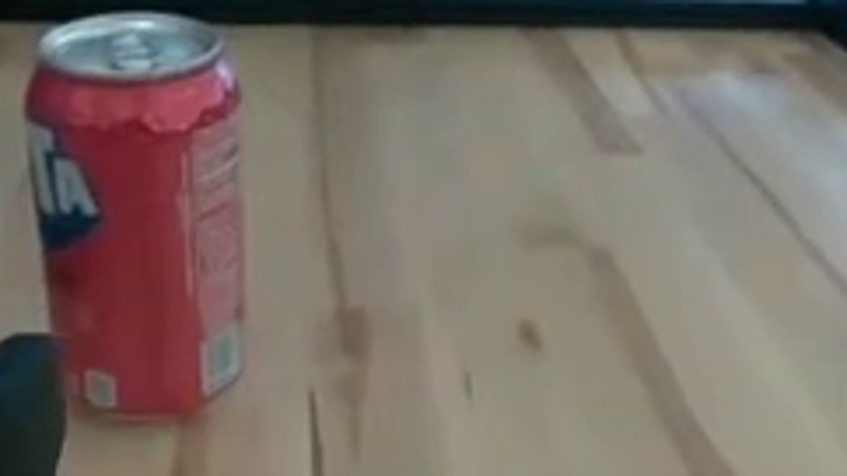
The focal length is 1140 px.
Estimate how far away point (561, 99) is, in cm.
66.3
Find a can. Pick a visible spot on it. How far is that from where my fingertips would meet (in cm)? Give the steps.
Where the fingertips would meet: pixel (501, 401), depth ≈ 10.9 cm
Can: pixel (138, 215), depth ≈ 33.5 cm
Forward = object depth − fingertip depth = 33.5 − 10.9 = 22.6 cm
Right of the fingertips ≈ -8.5 cm
Down from the fingertips ≈ -1.7 cm
Straight-line distance = √(forward² + right² + down²) = √(22.6² + (-8.5)² + (-1.7)²) = 24.2 cm
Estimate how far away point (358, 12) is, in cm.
77.1
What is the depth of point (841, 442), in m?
0.386
